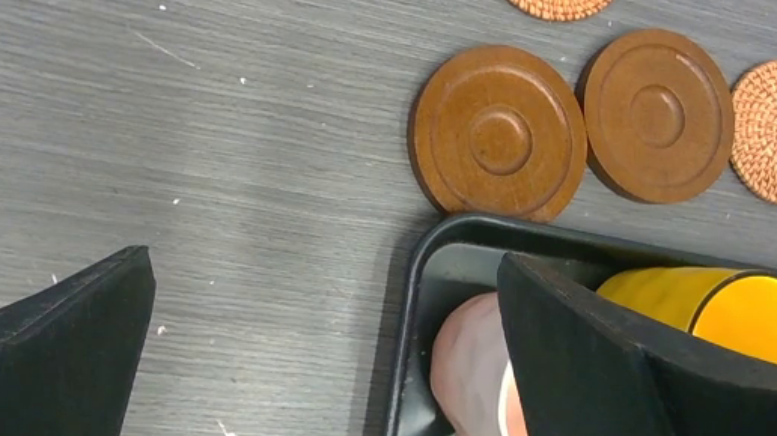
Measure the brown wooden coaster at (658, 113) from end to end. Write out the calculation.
Actual size ≈ 10.7 cm
Opposite edges: (647, 31), (670, 202)
Size in the image = √((670 − 647)² + (202 − 31)²) = 173 px
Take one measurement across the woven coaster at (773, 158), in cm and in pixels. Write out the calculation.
Actual size ≈ 9.4 cm
Opposite edges: (773, 62), (773, 202)
Size in the image = 202 − 62 = 140 px
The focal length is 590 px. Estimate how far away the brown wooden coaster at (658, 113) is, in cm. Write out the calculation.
Distance from the camera = focal length × actual size / size in the image = 590 × 10.7 / 173 = 36.5 cm
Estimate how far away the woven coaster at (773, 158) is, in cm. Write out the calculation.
Distance from the camera = focal length × actual size / size in the image = 590 × 9.4 / 140 = 39.6 cm
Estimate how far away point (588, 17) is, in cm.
36.7
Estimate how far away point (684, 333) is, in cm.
9.4
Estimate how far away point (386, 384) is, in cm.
32.0
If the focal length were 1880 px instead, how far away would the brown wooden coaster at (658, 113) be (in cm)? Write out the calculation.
Distance from the camera = focal length × actual size / size in the image = 1880 × 10.7 / 173 = 116.3 cm
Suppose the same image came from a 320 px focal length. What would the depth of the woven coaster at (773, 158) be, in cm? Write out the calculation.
Distance from the camera = focal length × actual size / size in the image = 320 × 9.4 / 140 = 21.5 cm
